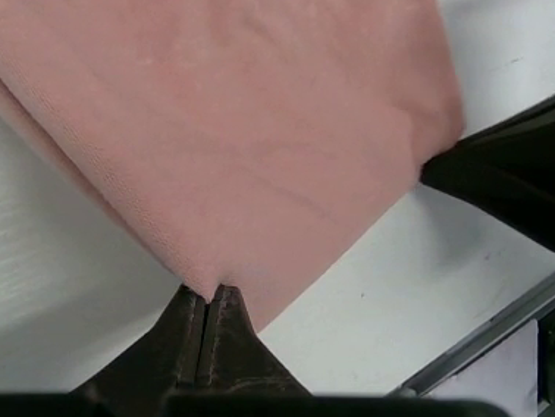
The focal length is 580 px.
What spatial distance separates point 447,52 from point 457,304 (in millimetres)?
153

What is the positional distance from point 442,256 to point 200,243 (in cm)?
17.9

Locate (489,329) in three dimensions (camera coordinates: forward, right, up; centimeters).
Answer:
(38.7, 13.9, -8.0)

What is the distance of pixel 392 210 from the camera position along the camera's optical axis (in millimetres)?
312

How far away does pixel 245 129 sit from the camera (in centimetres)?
22.9

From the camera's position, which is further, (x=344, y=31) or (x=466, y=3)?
(x=466, y=3)

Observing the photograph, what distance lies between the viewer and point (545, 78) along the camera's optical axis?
1.266ft

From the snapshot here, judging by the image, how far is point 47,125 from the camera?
0.178 meters

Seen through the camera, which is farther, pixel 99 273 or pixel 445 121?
pixel 445 121

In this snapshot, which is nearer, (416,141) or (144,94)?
(144,94)

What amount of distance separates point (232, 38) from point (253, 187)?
0.190 ft

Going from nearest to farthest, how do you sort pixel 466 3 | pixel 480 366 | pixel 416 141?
pixel 416 141 < pixel 466 3 < pixel 480 366

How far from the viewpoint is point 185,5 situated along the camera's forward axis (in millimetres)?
209

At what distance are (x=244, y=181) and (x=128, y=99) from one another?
0.188 ft

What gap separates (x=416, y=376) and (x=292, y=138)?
7.21 inches

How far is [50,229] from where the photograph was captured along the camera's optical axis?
201mm

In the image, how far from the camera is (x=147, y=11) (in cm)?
20.0

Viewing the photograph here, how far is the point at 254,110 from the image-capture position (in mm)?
231

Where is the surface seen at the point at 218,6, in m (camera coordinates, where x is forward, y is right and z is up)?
(0.217, -0.022, 0.075)

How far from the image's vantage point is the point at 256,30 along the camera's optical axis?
0.747 ft

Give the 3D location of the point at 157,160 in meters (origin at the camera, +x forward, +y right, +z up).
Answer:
(0.206, -0.043, 0.017)

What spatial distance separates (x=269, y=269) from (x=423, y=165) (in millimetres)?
105

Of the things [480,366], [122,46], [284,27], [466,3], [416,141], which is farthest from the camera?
[480,366]
